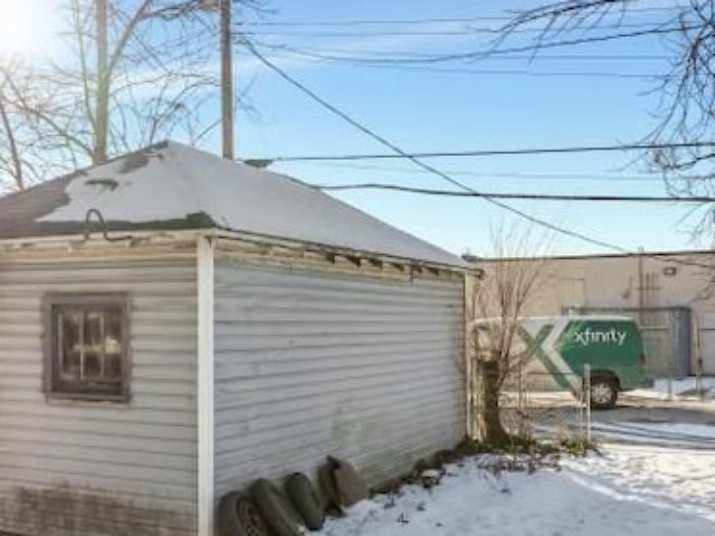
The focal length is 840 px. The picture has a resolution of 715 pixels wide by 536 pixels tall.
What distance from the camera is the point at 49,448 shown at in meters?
7.56

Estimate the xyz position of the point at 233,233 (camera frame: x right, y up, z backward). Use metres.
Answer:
(-1.01, 0.28, -6.84)

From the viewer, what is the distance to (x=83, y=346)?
7496 millimetres

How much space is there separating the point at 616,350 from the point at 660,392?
14.3 feet

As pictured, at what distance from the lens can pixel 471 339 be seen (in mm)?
13769

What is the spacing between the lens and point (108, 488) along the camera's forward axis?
726 centimetres

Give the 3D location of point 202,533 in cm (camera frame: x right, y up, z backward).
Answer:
(-128, -219, -683)

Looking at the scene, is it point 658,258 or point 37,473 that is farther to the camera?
point 658,258

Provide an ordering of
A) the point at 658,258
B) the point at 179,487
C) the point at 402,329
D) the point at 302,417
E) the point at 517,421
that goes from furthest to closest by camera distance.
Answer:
the point at 658,258 → the point at 517,421 → the point at 402,329 → the point at 302,417 → the point at 179,487

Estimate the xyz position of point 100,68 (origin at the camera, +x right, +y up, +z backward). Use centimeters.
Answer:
(-466, 361, -1525)

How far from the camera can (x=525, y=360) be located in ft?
44.8

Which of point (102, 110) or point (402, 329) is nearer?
point (402, 329)

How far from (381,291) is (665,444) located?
650cm

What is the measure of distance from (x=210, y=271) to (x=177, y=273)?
0.34m

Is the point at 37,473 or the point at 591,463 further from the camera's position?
the point at 591,463

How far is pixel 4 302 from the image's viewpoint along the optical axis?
25.7 ft

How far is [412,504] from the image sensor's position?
354 inches

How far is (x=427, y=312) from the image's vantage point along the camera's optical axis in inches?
462

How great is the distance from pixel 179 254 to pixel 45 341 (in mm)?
1655

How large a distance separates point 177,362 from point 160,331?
1.04ft

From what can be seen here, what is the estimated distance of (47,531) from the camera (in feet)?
24.7

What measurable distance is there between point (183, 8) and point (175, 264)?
32.8ft

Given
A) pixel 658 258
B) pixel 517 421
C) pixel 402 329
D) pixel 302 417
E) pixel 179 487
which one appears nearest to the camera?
pixel 179 487
